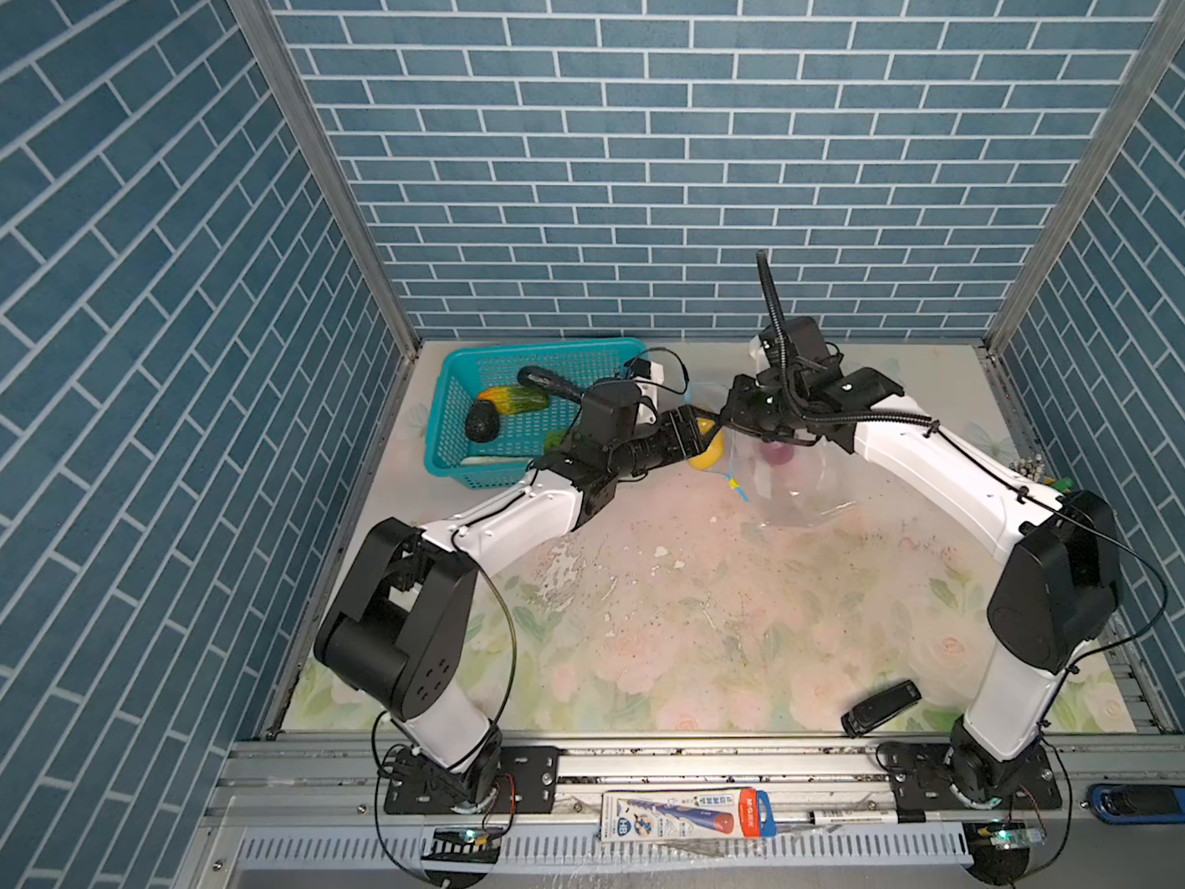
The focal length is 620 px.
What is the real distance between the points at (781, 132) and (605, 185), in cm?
28.7
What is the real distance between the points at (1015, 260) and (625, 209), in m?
0.716
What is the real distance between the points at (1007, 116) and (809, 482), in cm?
63.2
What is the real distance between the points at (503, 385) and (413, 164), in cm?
38.9
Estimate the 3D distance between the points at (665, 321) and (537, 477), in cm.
64.5
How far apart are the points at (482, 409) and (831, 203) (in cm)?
68.8
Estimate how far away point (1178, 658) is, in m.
0.827
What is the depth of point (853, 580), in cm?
92.6
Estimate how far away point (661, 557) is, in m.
0.946
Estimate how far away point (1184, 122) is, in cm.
81.7
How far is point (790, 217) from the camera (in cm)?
105.0
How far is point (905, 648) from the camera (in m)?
0.860
